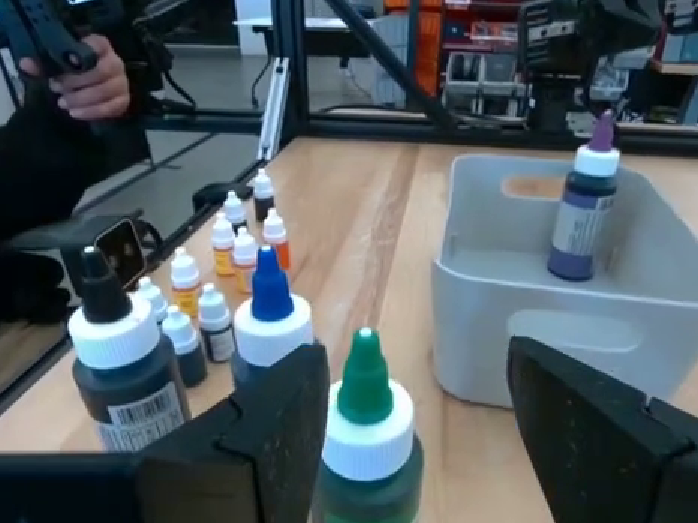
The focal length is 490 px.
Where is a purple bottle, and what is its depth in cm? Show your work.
Location: (589, 186)
Edges: (566, 279), (610, 111)
Span in the image = √((610 - 566)² + (279 - 111)²) = 174 px
True span ≈ 12.3 cm
Distance = focal length × true span / span in the image = 490 × 12.3 / 174 = 34.6 cm
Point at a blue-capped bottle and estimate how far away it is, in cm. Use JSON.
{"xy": [273, 315], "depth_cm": 16.7}
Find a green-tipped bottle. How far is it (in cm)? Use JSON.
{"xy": [373, 456], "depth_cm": 12.5}
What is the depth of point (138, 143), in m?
2.968
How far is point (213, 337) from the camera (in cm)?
28.1
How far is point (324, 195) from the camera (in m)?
0.521
